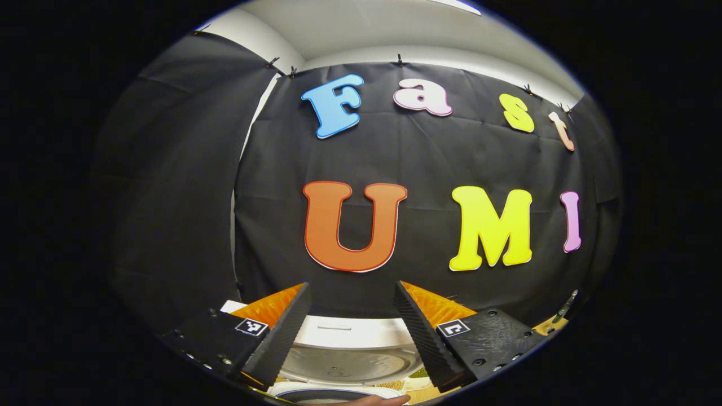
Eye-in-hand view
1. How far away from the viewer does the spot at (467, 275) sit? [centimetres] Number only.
44.1
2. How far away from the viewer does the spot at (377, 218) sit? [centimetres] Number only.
50.5
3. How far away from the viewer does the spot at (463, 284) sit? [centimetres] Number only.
43.5
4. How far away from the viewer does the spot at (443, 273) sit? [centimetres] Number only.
45.5
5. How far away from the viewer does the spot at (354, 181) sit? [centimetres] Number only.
53.3
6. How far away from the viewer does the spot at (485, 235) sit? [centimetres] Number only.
45.3
